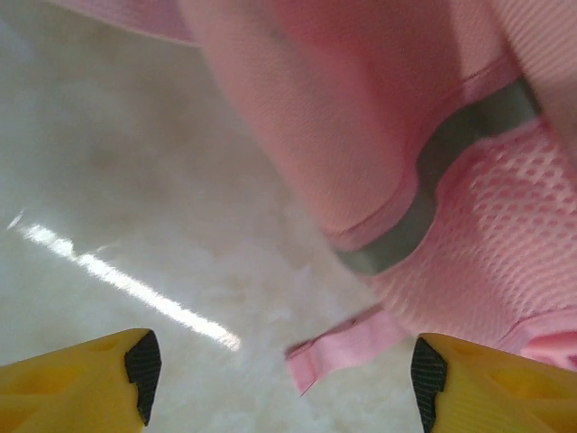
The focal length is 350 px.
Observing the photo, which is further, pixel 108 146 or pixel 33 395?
pixel 108 146

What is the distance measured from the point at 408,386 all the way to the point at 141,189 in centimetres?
20.3

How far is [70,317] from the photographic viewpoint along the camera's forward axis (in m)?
0.132

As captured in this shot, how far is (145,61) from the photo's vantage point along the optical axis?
111mm

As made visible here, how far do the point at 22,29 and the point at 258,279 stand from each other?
11.6 cm

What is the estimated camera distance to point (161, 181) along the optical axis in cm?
12.6

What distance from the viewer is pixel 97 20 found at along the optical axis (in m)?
0.103

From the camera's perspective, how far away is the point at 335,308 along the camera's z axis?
0.178 m

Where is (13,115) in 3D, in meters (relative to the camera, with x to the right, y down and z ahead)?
(-0.081, -0.030, 0.104)

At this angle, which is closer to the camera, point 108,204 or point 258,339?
point 108,204

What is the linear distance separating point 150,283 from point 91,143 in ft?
0.185

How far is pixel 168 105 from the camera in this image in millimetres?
118

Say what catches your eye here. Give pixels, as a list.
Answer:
- backpack (406, 135)

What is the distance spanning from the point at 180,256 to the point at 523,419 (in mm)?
116

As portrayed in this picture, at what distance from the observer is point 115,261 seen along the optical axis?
13.0 cm

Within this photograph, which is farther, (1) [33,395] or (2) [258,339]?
(2) [258,339]

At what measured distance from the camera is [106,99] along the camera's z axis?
0.111 meters

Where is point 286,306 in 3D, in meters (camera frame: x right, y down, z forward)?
(0.001, 0.042, 0.167)
